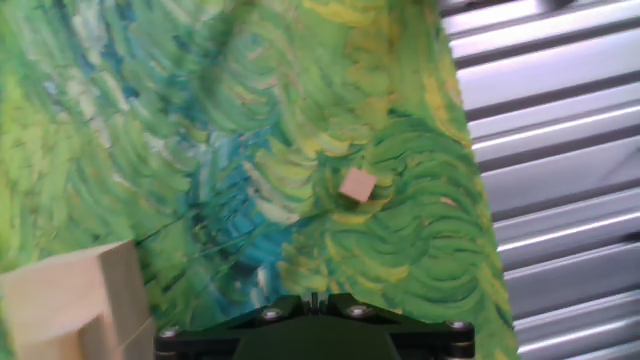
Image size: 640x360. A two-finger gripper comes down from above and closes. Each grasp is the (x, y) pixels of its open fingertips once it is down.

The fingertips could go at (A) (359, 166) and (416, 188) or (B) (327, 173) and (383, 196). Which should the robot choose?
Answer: B

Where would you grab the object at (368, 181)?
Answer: [[331, 171], [381, 196]]

